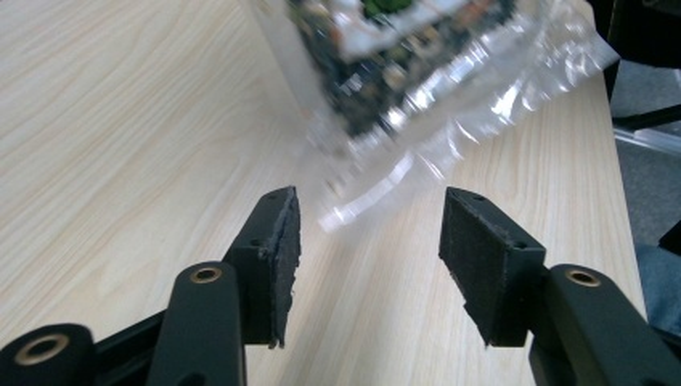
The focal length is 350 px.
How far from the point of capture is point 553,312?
6.5 cm

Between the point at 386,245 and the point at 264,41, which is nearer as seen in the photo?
the point at 386,245

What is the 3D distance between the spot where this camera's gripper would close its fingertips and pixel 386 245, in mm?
75

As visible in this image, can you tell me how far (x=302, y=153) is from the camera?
0.22 meters

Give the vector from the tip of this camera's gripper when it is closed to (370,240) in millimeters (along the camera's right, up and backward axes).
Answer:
(6, -18, -72)

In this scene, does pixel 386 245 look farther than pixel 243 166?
No

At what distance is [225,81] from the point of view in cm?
24.9

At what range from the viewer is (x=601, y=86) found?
0.909 ft

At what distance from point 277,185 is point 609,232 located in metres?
0.19

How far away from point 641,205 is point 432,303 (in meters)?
1.20

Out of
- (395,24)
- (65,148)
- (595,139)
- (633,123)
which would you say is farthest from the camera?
(633,123)

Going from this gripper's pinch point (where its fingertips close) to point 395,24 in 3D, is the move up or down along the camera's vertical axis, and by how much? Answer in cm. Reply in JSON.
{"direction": "up", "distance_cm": 8.5}

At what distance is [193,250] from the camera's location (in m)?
0.17

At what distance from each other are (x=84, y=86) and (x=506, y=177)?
287mm

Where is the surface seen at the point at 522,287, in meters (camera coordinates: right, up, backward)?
(0.038, -0.020, -0.073)

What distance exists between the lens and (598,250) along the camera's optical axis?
0.19m

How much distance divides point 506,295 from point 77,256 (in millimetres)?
189

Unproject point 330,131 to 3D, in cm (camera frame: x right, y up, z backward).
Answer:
(-0.7, 4.0, -22.5)

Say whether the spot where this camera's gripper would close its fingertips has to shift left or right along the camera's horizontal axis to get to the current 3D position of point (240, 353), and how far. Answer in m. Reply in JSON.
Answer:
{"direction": "left", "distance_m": 0.024}

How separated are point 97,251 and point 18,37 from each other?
210mm

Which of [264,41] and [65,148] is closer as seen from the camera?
[65,148]

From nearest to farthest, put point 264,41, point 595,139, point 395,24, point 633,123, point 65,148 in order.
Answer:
point 395,24, point 65,148, point 595,139, point 264,41, point 633,123

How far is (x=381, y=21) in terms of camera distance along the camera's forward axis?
0.516ft

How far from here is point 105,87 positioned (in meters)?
0.24

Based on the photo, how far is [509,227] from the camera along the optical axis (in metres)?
0.08

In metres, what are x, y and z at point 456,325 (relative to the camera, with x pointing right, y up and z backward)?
(0.055, -0.062, -0.164)
